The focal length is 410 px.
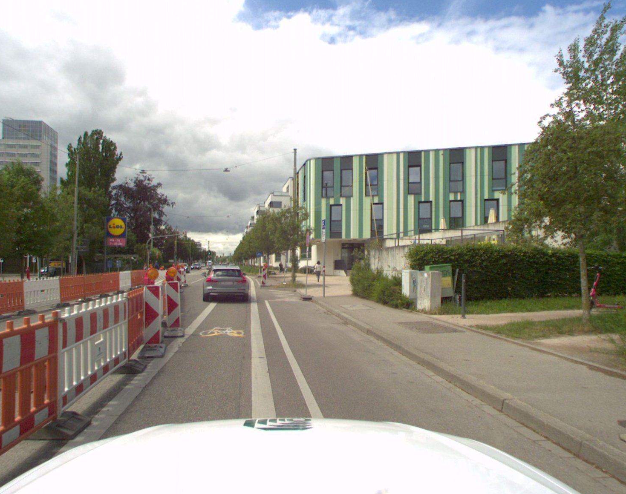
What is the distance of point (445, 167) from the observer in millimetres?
38013

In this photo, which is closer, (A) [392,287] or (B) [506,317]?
(B) [506,317]

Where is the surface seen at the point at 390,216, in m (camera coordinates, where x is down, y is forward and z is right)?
(-2.74, 38.80, 6.92)

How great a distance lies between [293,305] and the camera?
618 inches

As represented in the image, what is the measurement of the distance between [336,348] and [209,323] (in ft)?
14.2

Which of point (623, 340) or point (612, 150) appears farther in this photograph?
point (612, 150)

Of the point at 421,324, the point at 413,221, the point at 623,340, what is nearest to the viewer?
the point at 623,340

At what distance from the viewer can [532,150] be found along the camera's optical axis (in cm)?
1005

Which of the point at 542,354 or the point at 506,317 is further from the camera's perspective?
the point at 506,317

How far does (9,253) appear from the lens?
2132 centimetres

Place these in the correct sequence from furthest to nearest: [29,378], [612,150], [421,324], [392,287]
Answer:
[612,150]
[392,287]
[421,324]
[29,378]

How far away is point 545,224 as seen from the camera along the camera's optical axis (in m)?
9.09

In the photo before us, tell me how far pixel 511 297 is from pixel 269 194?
64.7m

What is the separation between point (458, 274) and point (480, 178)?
88.3 feet

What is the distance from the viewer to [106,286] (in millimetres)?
19042

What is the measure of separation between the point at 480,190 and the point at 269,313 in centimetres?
2971

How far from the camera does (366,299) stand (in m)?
16.5

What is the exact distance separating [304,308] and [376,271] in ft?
12.8

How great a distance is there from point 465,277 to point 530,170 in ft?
9.28

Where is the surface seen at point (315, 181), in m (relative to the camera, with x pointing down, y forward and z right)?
(-6.16, 40.33, 0.11)

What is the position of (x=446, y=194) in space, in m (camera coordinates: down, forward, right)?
(-4.50, 37.93, 11.51)

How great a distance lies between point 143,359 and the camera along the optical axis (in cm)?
655

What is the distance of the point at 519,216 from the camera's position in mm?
9102
